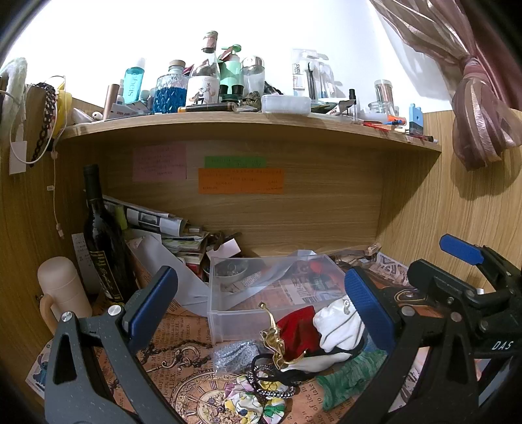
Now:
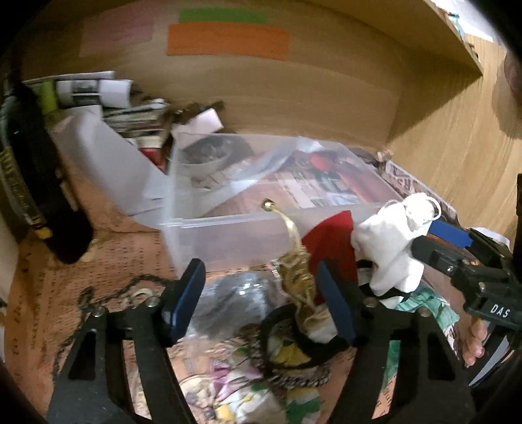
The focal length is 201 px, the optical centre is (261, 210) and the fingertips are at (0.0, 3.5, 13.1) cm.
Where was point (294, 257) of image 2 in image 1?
[271, 329]
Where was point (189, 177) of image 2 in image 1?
[219, 284]
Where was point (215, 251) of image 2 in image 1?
[234, 330]
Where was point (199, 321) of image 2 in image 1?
[222, 360]
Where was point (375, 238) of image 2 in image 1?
[322, 320]
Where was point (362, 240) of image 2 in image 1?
[316, 321]
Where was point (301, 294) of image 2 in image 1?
[275, 348]
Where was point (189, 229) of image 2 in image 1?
[220, 316]
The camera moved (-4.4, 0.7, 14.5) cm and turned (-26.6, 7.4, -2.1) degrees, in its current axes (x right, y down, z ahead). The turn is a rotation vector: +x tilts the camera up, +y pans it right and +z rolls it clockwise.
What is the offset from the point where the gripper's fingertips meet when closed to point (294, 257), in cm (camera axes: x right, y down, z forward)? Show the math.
Match in image 1: (271, 329)
Lens distortion: large, but it has little effect on this depth
Corrected for the turn = (271, 329) rotated by (26.6, -7.4, 2.1) degrees = (243, 224)
Shift in x = 243 - 294 = -51 px
Pixels from centre = 243 - 261 = -18 px
Depth = (focal length * move right - pixels from centre * move ahead) / shift = (201 * (-4.4) - (-18) * 14.5) / (-51) = (-884.4 - (-261)) / (-51) = -623.4 / (-51) = 12.2 cm
Right of the camera ~ 2.1 cm
Down from the camera ~ 3.0 cm
From the fingertips = (right, down, depth) - fingertips = (2.1, 3.0, 12.2) - (0.0, 3.5, 13.1) = (2.1, -0.5, -0.9) cm
Is that point where the fingertips would close? maybe
